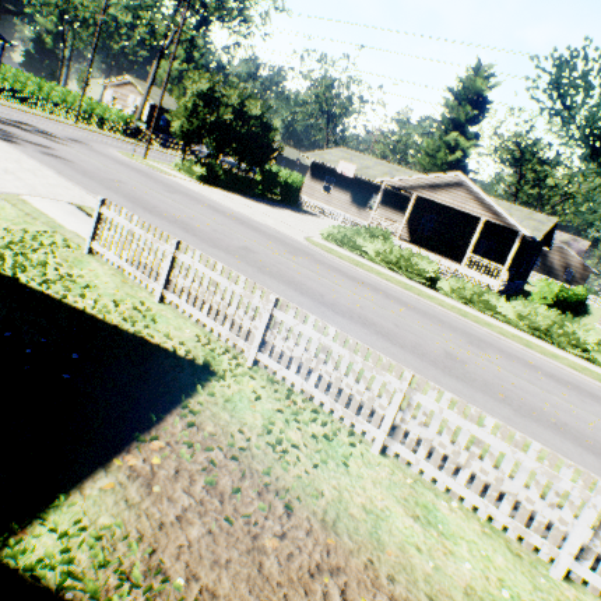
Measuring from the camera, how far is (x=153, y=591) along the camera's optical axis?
3.65 m

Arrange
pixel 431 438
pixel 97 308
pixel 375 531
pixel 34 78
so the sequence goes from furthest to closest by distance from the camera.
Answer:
pixel 34 78, pixel 97 308, pixel 431 438, pixel 375 531

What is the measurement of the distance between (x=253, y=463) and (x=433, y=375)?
6235 mm

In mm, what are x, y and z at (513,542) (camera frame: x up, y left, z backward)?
(-2986, -2654, -5587)

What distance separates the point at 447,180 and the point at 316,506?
27863 millimetres

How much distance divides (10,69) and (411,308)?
62830 mm

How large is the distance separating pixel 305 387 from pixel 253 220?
17.1m

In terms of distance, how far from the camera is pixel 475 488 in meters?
5.79

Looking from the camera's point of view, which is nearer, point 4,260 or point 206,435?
point 206,435

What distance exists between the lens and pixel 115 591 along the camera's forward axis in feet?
11.7

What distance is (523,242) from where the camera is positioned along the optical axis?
102 ft

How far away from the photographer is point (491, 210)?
27.6 m

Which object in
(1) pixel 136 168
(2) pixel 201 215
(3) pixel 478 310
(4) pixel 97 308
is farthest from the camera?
(1) pixel 136 168

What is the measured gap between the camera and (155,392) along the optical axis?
6.10m

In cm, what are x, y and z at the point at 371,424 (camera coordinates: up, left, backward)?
(-178, -105, -657)

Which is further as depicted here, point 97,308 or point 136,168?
point 136,168

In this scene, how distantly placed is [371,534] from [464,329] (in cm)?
1269

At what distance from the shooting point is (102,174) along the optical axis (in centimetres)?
2038

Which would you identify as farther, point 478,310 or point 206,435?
point 478,310

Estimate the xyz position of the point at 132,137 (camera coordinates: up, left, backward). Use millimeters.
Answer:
(16534, 16863, -45364)

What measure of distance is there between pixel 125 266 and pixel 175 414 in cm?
468

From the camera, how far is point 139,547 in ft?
13.0

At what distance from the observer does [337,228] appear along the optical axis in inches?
980
